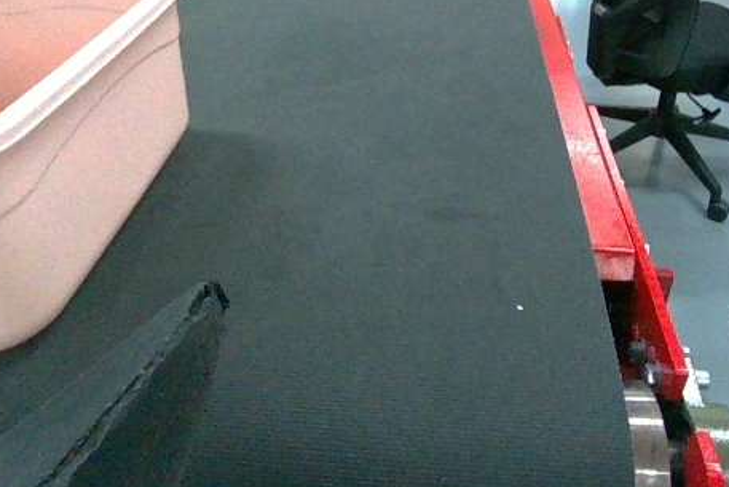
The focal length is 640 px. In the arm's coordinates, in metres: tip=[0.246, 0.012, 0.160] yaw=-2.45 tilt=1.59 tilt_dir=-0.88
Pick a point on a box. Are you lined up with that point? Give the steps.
Box: pixel (13, 208)
Where the gripper would land, going straight down: below the image
Offset right in the image ≈ -0.212 m
Offset up in the image ≈ 0.182 m
Image right, in the arm's axes = (cos(yaw), sin(yaw)) = (cos(-2.45), sin(-2.45)) = (-0.770, -0.638)
Image up, in the arm's axes = (-sin(yaw), cos(yaw)) = (0.638, -0.770)
Move = offset right × image right + offset up × image up = -0.212 × (-0.770, -0.638) + 0.182 × (0.638, -0.770) = (0.279, -0.005) m
Target = tip + move = (0.246, 0.012) + (0.279, -0.005) = (0.525, 0.007) m
Distance to move = √(0.279² + (-0.005)²) = 0.279 m
Lined up (within 0.02 m)? 0.279 ≥ 0.02, so no
